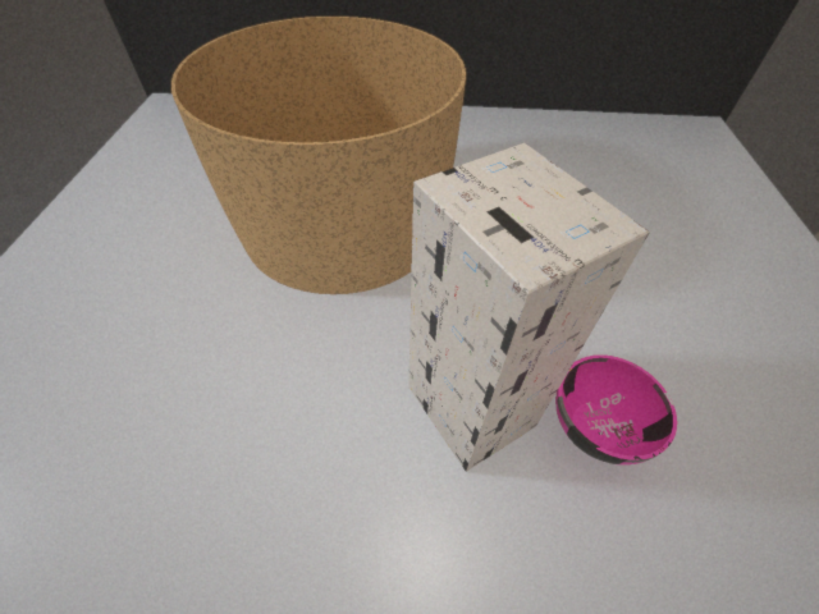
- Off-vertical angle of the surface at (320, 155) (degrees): 0
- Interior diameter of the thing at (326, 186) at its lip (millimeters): 242
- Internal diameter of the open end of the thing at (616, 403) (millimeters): 79
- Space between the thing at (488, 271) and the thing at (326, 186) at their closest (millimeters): 103
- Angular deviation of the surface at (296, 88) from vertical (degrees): 2
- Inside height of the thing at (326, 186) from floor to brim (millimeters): 165
